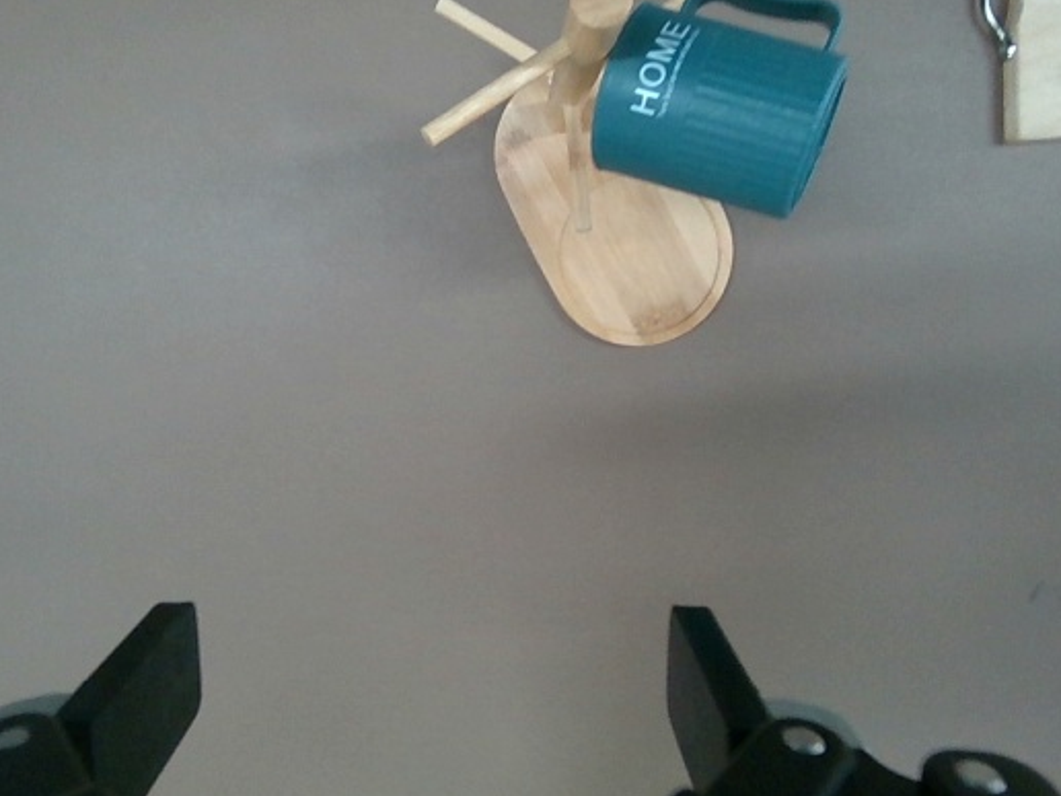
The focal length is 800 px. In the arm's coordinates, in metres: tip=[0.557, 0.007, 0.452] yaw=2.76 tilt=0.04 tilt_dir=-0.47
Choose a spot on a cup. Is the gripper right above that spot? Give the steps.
Cup: pixel (712, 107)
Where the gripper would land: (493, 382)
Gap right in the picture ≈ 0.106 m
Gap up in the picture ≈ 0.150 m
Picture right, in the arm's axes = (cos(yaw), sin(yaw)) = (cos(2.76), sin(2.76)) = (-0.928, 0.372)
Picture up, in the arm's axes = (-sin(yaw), cos(yaw)) = (-0.372, -0.928)
Move = gap right · picture right + gap up · picture up = 0.106 · (-0.928, 0.372) + 0.150 · (-0.372, -0.928) = (-0.154, -0.100) m
New position = tip + move = (0.557, 0.007) + (-0.154, -0.100) = (0.403, -0.093) m
Distance to move = √((-0.154)² + (-0.100)²) = 0.184 m
Lined up (within 0.02 m)? 0.184 ≥ 0.02, so no
